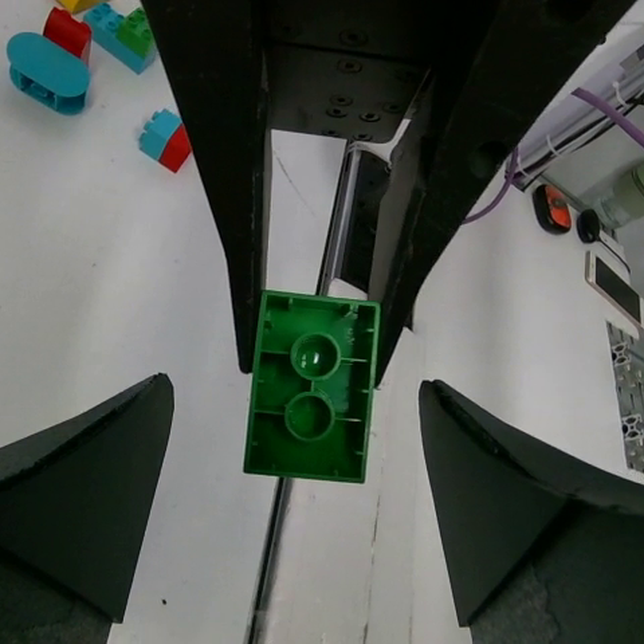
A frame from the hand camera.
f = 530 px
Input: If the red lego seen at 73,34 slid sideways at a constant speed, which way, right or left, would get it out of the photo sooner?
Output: Left.
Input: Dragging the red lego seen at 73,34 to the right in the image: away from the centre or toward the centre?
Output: Toward the centre.
